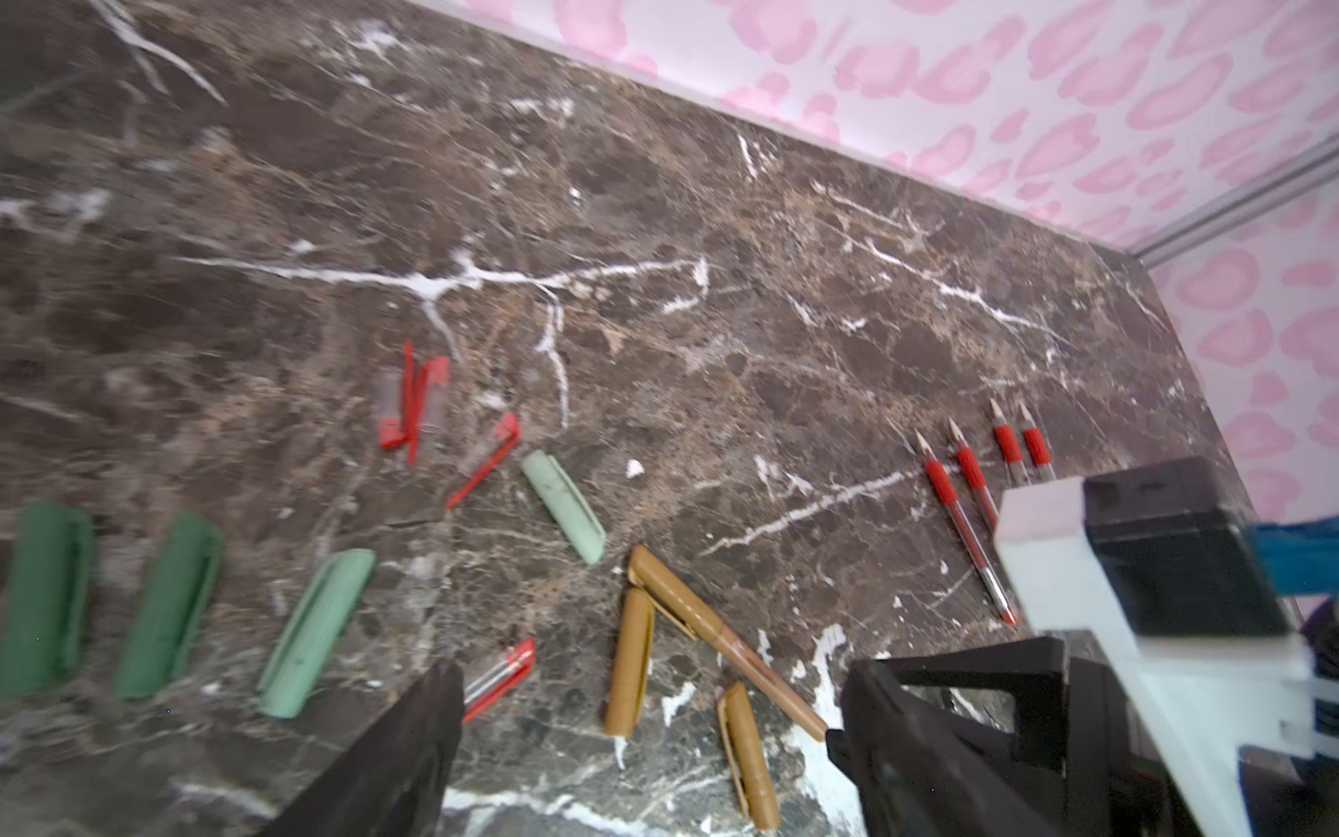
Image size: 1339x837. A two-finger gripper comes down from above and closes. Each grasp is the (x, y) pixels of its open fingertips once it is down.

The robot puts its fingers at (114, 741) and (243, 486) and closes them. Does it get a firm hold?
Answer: Yes

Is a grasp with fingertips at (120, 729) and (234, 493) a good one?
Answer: Yes

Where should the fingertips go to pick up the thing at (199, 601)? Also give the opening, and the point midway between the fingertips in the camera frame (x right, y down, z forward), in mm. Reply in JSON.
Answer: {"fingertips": [[136, 744], [216, 478]], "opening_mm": 87, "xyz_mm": [-177, 64, 174]}

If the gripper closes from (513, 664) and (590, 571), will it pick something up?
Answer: No

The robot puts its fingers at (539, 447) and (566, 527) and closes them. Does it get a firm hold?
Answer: No

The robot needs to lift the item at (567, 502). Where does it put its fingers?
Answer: [[527, 539], [594, 463]]

